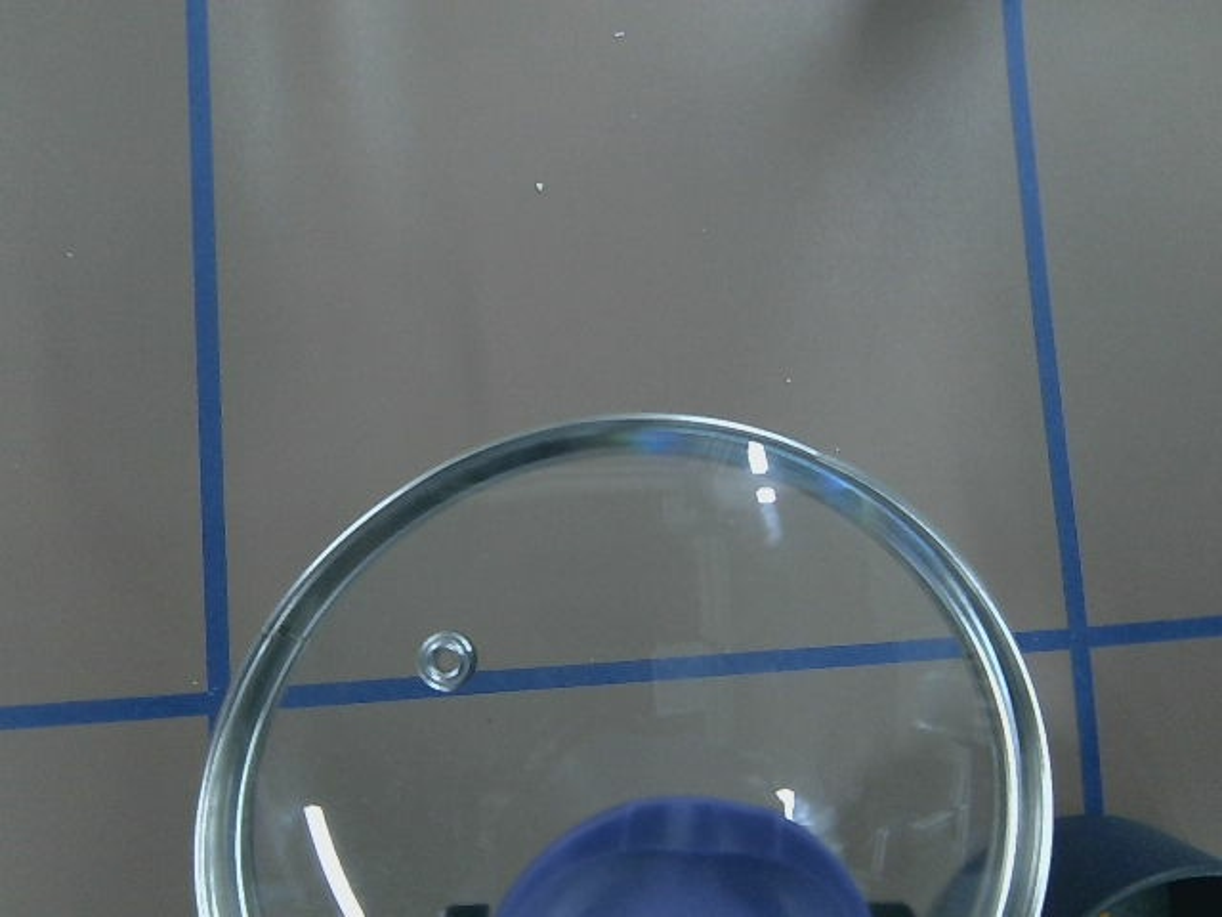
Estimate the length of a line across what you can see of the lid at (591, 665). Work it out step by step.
Actual size ~ 18.2 cm
Edges: (247, 665), (1022, 665)
Apparent size = 1022 - 247 = 775 px
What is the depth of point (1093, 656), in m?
0.430
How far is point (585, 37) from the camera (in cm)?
42.5
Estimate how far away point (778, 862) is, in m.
0.156
